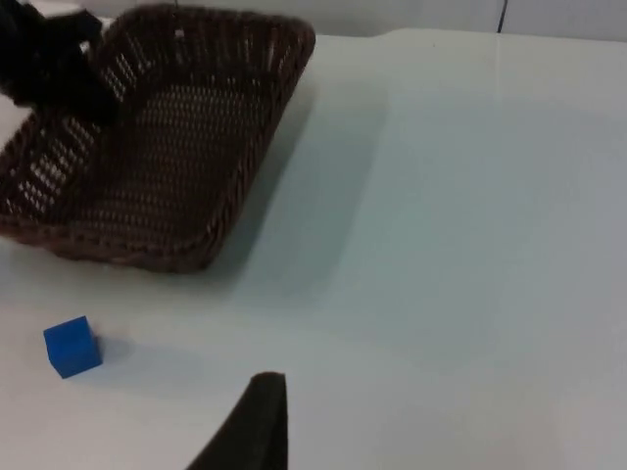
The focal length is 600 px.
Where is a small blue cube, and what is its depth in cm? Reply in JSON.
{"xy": [71, 340], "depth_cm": 41.9}
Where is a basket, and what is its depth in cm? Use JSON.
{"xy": [147, 191], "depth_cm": 53.6}
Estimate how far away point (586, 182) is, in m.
0.548
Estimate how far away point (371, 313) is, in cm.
45.9
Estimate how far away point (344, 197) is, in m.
0.542
